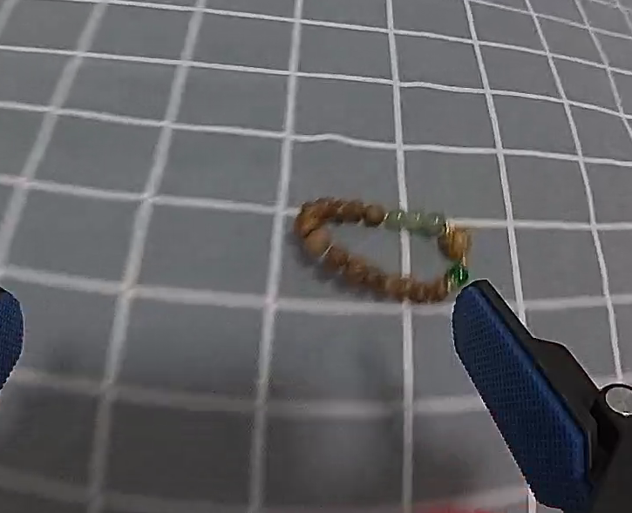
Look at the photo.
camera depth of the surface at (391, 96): 24.0cm
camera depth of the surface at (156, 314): 17.7cm
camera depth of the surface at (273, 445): 16.7cm
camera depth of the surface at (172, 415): 16.5cm
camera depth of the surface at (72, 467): 15.1cm
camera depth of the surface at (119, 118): 20.5cm
